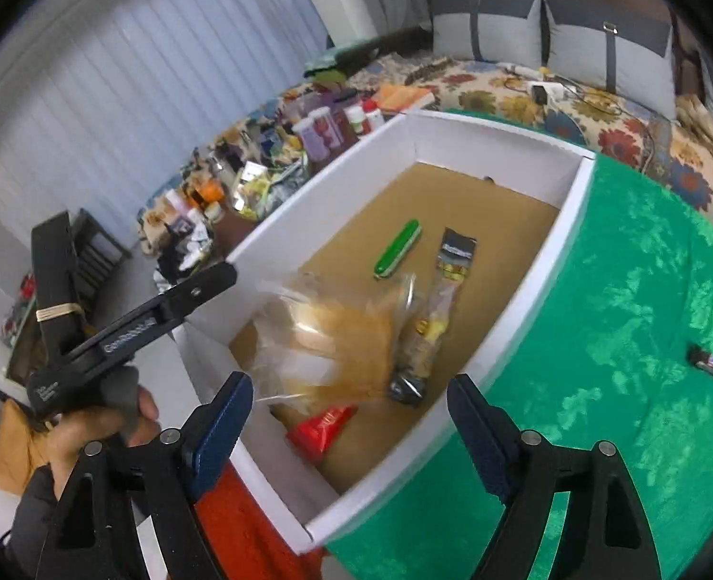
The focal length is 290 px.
Roughly how far is point column 574, row 409 from point column 156, row 123 in the actual scene? Close to 266.9 cm.
Tell me the distance between the camera and point column 524, row 120. 56.9 cm or so.
Distance between point column 374, row 546 and point column 341, row 245 please Around 36.7 cm.
Estimate the camera's range to point column 341, row 245. Close to 41.0 cm.
What distance separates point column 383, row 200 from point column 524, row 120? ~50.9 cm
